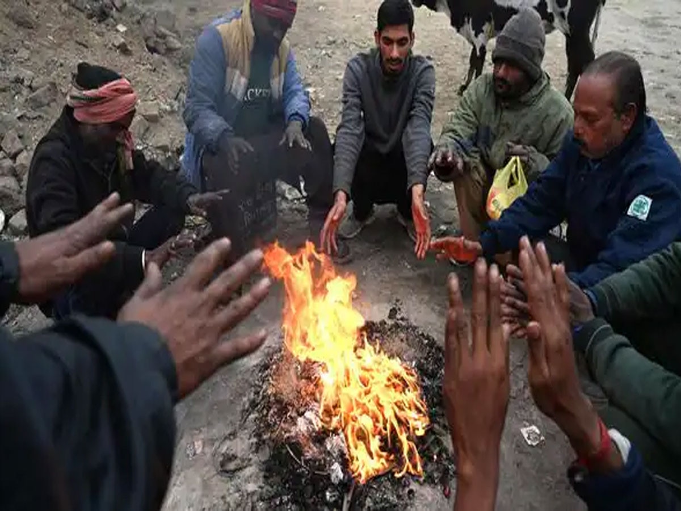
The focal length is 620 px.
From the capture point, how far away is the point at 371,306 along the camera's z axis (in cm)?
468

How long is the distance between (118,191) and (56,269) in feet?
6.63

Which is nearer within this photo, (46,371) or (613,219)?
(46,371)

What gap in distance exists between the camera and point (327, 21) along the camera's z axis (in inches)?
412

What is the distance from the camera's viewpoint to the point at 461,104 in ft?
16.8

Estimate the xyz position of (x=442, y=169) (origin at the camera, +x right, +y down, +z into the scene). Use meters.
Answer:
(0.80, -0.67, 4.88)

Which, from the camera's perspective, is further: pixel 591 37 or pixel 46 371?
pixel 591 37

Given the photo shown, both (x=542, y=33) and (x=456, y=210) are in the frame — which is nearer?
(x=542, y=33)

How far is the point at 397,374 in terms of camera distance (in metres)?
3.76

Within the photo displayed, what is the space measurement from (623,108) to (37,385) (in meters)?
3.38

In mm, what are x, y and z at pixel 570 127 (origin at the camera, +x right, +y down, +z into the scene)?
(1724, -961, 4664)

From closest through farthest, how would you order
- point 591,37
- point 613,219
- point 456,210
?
point 613,219, point 456,210, point 591,37

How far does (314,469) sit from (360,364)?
712 millimetres

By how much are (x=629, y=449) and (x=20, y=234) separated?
4.91 meters

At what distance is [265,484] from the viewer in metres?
3.28

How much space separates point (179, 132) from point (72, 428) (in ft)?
20.0

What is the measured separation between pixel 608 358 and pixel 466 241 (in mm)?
1763

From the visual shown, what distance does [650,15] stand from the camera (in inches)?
444

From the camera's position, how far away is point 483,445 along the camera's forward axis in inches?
66.7

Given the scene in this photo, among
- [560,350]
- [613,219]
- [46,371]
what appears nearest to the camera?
[46,371]

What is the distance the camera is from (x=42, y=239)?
2.37 metres

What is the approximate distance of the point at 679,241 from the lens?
3.59 meters

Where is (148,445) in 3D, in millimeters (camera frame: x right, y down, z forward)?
(-395, 391, 1276)
